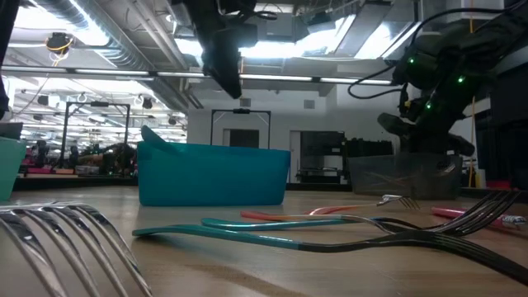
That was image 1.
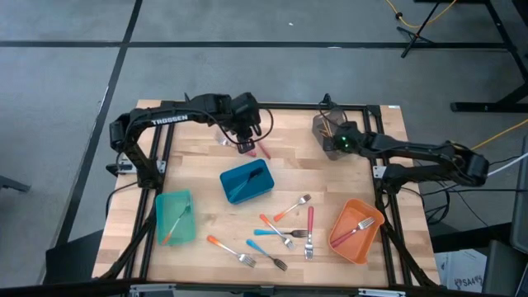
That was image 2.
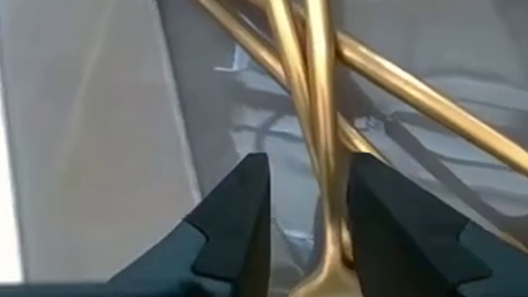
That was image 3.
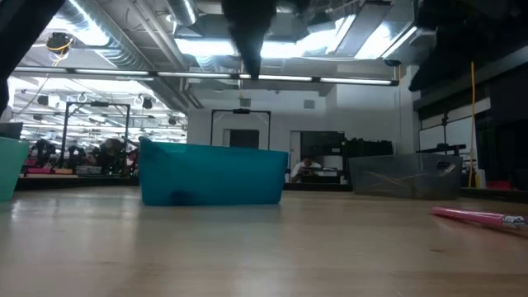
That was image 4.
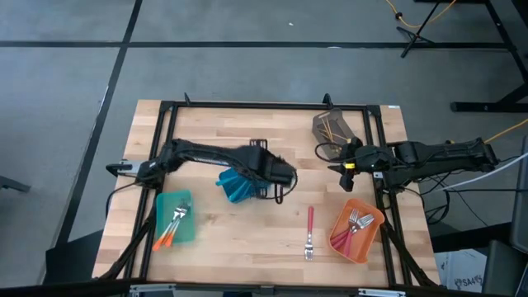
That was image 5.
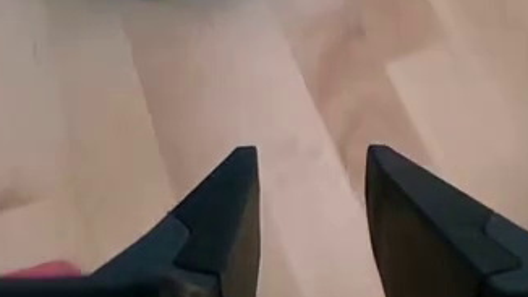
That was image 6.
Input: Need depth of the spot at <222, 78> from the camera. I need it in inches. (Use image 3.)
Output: 7.0 inches
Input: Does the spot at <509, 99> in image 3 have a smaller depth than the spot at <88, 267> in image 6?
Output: yes
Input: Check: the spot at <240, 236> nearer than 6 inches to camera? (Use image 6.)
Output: yes
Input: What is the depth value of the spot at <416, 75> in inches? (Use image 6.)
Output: 12.2 inches
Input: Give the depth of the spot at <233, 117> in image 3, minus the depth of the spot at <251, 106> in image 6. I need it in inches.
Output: -5.3 inches
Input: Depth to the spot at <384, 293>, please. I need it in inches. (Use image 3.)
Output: 3.5 inches
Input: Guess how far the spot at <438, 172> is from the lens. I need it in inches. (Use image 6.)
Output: 11.4 inches
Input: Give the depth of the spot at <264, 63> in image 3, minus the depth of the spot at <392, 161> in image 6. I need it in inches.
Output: 2.9 inches
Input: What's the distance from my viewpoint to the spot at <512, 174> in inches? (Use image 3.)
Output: 5.9 inches
